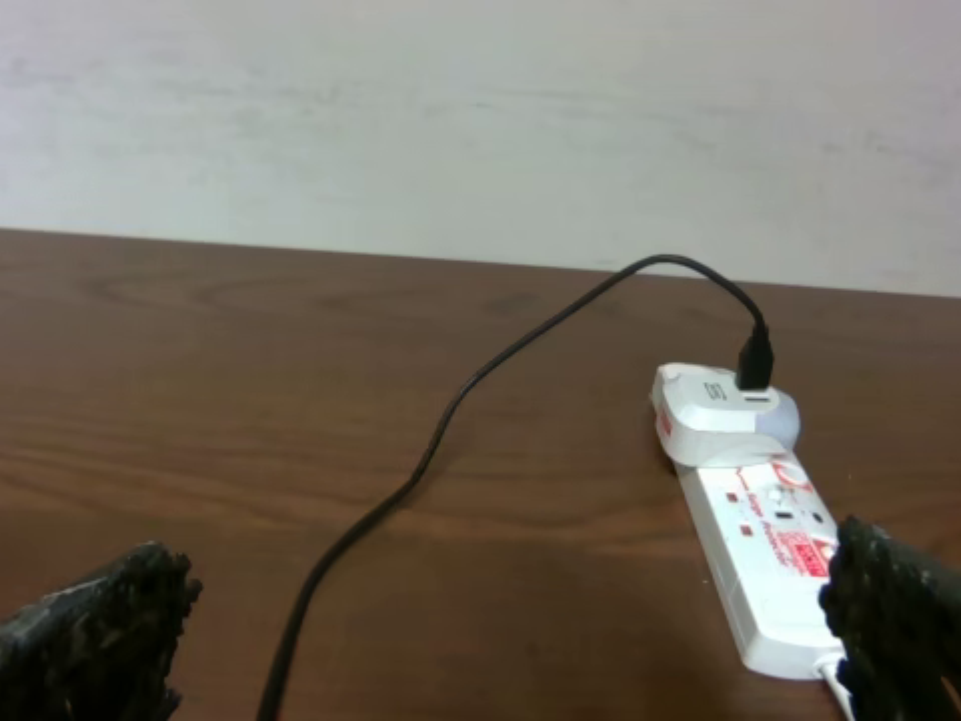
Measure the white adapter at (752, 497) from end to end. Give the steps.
Real span ≈ 15.6 cm
Edges: (709, 369), (812, 677)
Apparent span = √((812 - 709)² + (677 - 369)²) = 325 px
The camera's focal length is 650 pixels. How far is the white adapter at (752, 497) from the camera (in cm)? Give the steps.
Depth = focal length · real span / apparent span = 650 · 15.6 / 325 = 31.2 cm
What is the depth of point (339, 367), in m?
0.452
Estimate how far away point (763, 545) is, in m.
0.296
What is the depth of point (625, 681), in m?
0.263
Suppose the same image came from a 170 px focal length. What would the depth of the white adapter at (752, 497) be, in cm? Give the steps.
Depth = focal length · real span / apparent span = 170 · 15.6 / 325 = 8.2 cm
